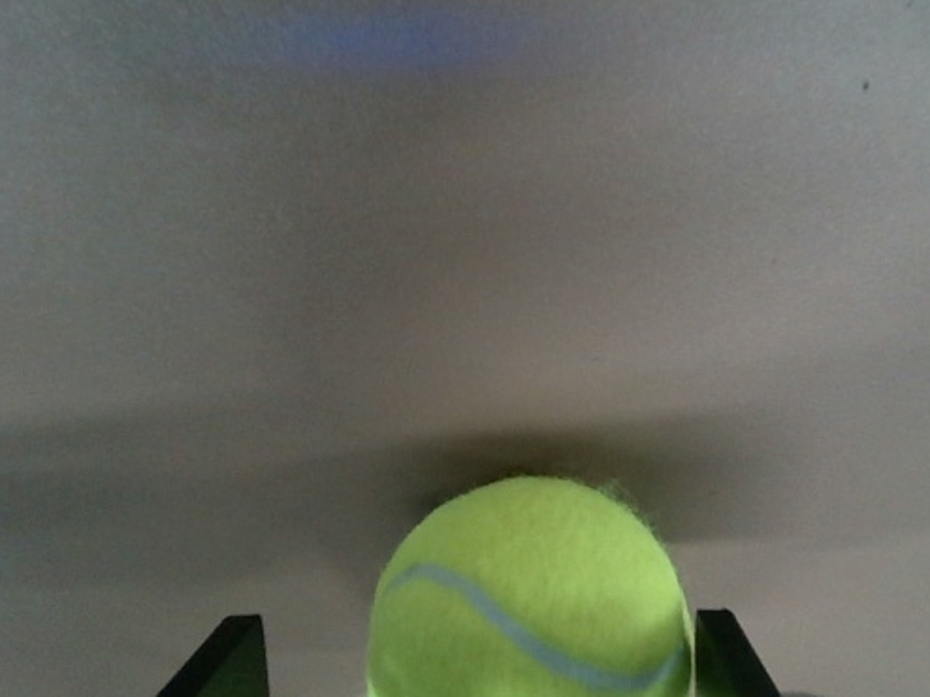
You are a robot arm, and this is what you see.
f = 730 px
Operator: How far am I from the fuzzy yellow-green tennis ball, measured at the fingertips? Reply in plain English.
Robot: The straight-line distance between the gripper tips and the fuzzy yellow-green tennis ball is 4.1cm.
